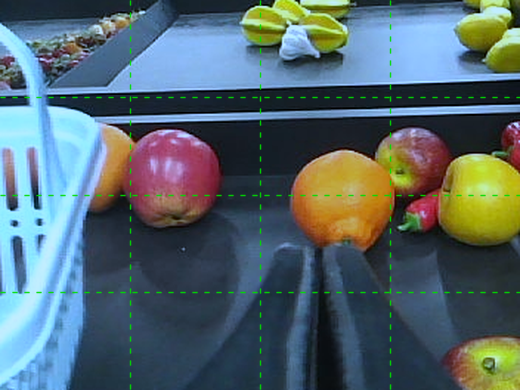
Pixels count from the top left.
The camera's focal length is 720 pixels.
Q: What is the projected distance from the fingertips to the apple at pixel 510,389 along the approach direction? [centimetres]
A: 21.9 cm.
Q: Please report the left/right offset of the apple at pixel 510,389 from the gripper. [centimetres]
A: Right 10.4 cm.
